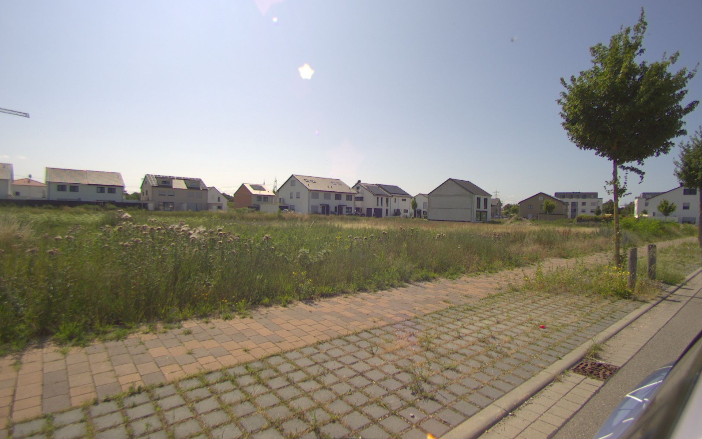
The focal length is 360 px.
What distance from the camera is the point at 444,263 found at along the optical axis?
8659mm

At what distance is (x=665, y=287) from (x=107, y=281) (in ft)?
33.2

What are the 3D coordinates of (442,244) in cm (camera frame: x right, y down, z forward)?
(244, 71, 920)

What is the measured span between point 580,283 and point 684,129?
3809 mm

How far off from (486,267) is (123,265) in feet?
26.2

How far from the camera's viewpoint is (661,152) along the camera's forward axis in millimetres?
8562

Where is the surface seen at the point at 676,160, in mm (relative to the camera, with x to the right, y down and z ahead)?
(17747, -2844, 19493)

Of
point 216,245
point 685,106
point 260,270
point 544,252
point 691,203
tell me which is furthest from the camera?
point 691,203

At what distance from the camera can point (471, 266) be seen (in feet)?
29.4

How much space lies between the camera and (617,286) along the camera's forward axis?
7.02 meters

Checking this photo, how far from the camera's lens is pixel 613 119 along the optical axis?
28.7 feet

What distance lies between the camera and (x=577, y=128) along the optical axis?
888 centimetres

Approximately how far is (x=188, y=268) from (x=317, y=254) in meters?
2.42

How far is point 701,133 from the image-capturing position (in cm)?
1886

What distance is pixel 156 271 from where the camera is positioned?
15.9 feet

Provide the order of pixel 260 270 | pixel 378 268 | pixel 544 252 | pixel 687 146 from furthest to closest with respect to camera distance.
1. pixel 687 146
2. pixel 544 252
3. pixel 378 268
4. pixel 260 270

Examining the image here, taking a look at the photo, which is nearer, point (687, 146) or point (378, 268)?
point (378, 268)

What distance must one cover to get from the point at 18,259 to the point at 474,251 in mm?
9200

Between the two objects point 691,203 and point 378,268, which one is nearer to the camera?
point 378,268

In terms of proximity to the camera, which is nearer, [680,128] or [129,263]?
[129,263]

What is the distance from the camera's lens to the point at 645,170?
8.33 meters

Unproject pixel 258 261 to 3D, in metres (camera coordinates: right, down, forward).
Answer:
(-1.45, 0.73, 6.01)

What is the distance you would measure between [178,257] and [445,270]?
5669mm
